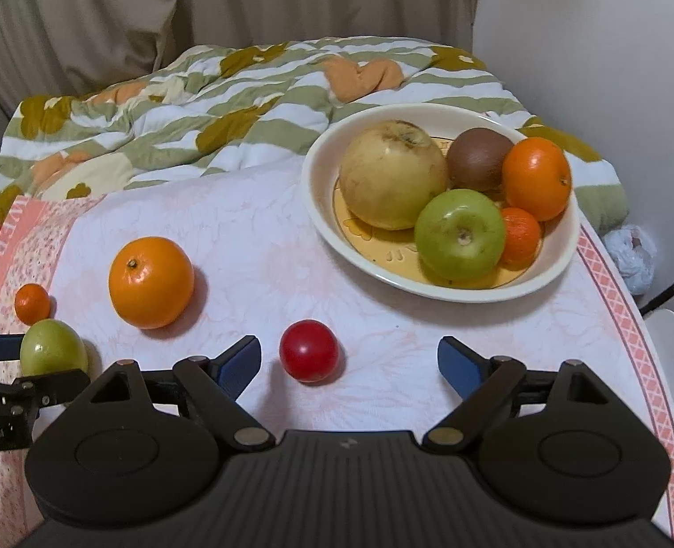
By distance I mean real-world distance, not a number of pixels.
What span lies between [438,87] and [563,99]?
369mm

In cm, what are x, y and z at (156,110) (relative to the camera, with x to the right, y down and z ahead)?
(-46.8, -41.4, 68.3)

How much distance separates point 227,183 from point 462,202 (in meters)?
0.196

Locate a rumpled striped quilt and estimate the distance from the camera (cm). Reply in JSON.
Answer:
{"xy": [210, 105], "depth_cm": 71.8}

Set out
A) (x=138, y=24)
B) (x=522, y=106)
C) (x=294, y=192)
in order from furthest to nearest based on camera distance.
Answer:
(x=138, y=24), (x=522, y=106), (x=294, y=192)

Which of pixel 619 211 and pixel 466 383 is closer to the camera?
pixel 466 383

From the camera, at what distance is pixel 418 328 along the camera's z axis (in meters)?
0.185

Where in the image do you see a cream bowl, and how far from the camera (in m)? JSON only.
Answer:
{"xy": [560, 256], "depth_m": 0.167}

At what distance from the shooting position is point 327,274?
0.209 m

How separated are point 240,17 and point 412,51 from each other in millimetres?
700

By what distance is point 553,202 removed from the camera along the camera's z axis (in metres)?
0.177

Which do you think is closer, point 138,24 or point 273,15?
point 138,24

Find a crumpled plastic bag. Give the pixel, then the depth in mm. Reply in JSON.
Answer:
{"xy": [631, 251], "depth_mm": 496}

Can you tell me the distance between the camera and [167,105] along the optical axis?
26.91 inches

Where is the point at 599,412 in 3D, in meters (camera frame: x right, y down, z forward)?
(0.059, 0.032, 0.052)

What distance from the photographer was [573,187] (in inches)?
15.01

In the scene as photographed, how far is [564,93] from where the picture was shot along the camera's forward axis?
2.058ft

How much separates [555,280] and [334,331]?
0.155 metres

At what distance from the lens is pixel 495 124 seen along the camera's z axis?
245 millimetres

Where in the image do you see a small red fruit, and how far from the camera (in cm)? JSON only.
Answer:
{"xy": [310, 351], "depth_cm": 15.8}

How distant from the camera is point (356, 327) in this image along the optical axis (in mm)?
188
